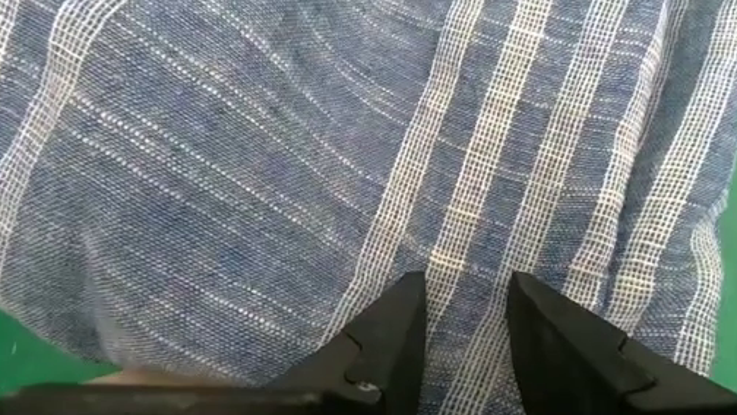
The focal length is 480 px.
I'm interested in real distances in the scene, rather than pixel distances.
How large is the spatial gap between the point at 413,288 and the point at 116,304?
0.062 meters

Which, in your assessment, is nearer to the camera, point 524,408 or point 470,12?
point 524,408

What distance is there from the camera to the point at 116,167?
0.330ft

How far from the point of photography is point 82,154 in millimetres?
100

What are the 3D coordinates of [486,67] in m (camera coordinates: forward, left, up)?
(0.117, -0.030, 0.035)

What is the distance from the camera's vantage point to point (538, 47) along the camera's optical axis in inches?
4.49

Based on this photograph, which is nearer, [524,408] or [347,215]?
[524,408]

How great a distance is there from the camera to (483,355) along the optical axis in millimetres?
100

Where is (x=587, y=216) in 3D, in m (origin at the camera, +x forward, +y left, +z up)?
(0.100, -0.048, -0.002)

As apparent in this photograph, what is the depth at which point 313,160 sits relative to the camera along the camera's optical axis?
4.41 inches

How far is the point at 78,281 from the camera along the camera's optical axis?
105 mm

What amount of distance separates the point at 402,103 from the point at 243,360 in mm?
71

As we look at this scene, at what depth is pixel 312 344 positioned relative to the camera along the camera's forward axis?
0.341ft

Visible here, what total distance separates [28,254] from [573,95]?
0.124 metres

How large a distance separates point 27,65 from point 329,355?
0.282ft

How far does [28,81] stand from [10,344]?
7.4 cm

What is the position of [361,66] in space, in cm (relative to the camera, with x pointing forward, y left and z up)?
(12.0, 0.1, 3.6)

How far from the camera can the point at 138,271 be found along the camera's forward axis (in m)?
0.102

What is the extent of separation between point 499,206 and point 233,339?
0.065m

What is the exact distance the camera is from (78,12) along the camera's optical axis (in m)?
0.099
